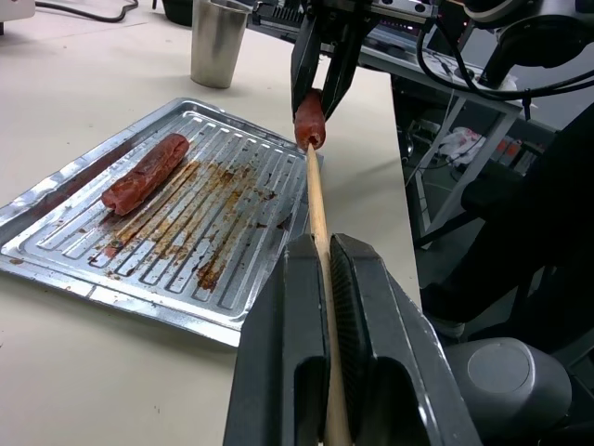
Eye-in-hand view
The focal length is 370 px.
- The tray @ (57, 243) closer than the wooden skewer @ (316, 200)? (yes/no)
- no
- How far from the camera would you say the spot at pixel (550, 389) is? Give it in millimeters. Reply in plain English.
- The camera is separated from the spot at pixel (550, 389) by 311 mm.
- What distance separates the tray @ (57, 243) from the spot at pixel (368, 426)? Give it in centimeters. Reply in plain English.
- Measured point to point, the tray @ (57, 243) and the spot at pixel (368, 426) are 16.5 cm apart.
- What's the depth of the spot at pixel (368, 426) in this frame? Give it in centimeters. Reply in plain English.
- The camera sees the spot at pixel (368, 426) at a depth of 6.2 cm.
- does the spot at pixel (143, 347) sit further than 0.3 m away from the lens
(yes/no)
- no
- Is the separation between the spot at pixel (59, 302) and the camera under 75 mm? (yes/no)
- no
